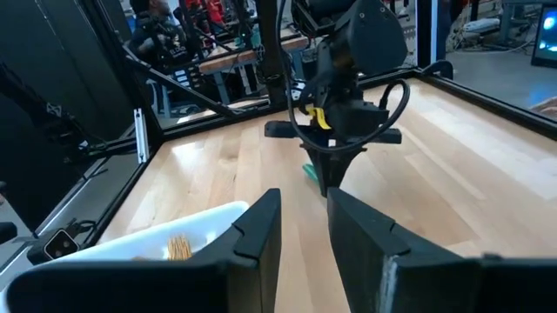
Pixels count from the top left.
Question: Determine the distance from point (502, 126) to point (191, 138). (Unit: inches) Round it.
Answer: My estimate is 27 inches.

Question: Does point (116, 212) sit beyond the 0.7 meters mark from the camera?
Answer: No.

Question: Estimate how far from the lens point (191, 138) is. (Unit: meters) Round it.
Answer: 0.78 meters from the camera.

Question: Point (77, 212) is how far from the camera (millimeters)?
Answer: It's 2190 millimeters away.

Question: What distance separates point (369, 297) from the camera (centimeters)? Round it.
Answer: 7 centimeters.

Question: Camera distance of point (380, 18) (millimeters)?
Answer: Close to 279 millimeters.

